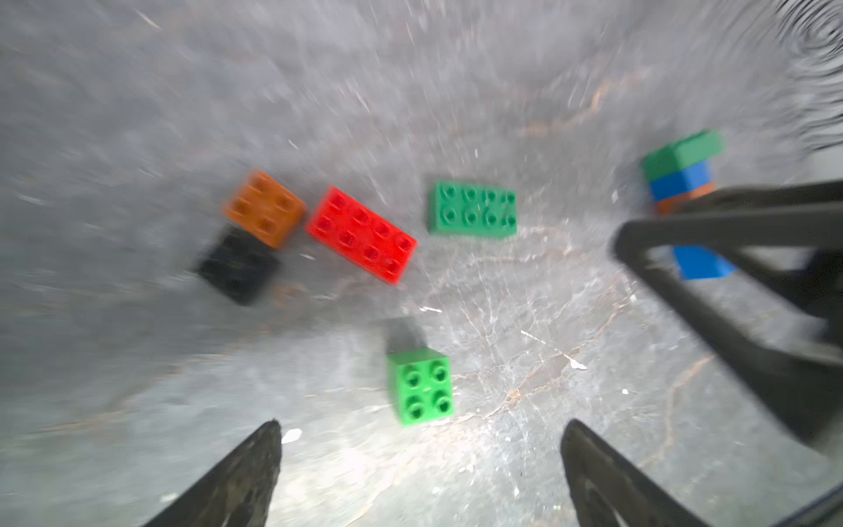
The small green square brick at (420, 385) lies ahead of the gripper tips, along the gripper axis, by 6 cm.
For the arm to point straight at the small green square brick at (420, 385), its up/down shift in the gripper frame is 4 cm down.
